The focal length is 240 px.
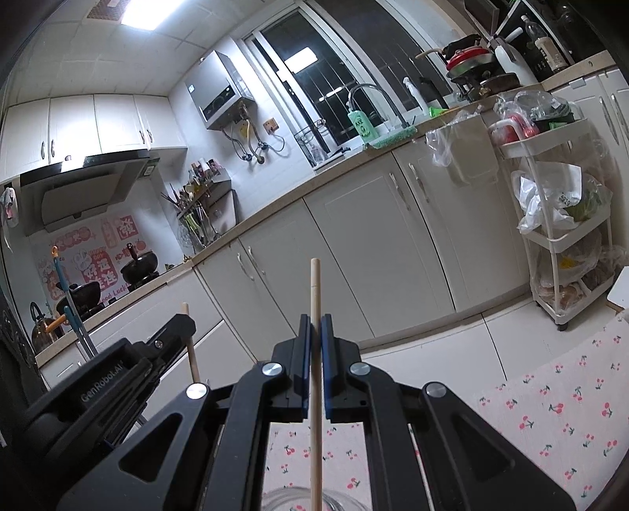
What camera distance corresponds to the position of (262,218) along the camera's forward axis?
99.8 cm

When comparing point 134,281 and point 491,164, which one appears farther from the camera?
point 134,281

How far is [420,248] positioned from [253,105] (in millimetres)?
1402

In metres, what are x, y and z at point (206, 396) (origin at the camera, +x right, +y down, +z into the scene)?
(-0.034, 0.041, 0.061)

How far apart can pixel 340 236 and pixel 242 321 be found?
0.75 m

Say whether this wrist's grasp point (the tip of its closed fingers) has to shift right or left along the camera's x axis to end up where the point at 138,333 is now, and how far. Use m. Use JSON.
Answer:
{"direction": "left", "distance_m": 0.788}

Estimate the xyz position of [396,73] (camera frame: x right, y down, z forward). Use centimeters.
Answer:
(51.1, -121.6, 113.4)

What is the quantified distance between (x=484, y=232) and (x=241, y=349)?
135.0cm

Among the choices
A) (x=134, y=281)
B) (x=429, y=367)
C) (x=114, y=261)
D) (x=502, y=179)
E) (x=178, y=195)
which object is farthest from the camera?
(x=178, y=195)

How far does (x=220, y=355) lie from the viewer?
117.8 centimetres

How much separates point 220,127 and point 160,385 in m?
1.62

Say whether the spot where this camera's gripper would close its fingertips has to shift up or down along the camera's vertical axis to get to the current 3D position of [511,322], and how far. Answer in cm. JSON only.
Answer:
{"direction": "down", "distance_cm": 19.0}

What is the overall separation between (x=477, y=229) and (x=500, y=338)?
0.41 meters

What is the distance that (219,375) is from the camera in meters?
1.11

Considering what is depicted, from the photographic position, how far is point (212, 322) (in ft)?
4.00

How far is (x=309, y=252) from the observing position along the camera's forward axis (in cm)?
98.3

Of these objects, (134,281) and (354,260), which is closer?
(354,260)

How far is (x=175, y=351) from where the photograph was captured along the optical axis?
0.12 meters

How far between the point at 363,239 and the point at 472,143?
526mm

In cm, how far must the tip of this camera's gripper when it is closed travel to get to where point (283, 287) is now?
97.4

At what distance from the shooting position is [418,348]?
2.971 ft

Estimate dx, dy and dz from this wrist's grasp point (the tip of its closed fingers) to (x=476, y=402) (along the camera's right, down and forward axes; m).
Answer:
(0.175, 0.117, 0.060)

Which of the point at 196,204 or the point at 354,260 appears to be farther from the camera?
the point at 196,204

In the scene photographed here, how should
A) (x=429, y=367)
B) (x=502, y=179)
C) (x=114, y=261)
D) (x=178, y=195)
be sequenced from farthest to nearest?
1. (x=178, y=195)
2. (x=114, y=261)
3. (x=429, y=367)
4. (x=502, y=179)

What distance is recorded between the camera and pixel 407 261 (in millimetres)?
870

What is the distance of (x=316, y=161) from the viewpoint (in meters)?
1.43

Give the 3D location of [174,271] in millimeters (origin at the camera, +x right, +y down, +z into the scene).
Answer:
(-742, 44, 1111)
